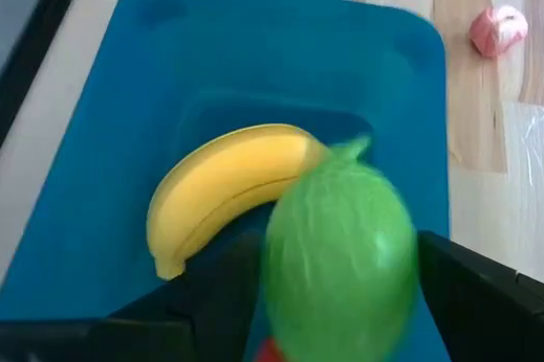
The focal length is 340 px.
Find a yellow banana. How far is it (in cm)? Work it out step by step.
Location: (227, 188)
Opposite edges: (148, 243), (296, 126)
Size in pixels = sqrt((296 - 148)^2 + (243 - 126)^2) = 189 px
Actual size ≈ 7.9 cm
Depth = focal length * actual size / size in pixels = 340 * 7.9 / 189 = 14.2 cm
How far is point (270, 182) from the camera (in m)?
0.15
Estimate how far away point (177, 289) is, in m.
0.07
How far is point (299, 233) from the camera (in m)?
0.10
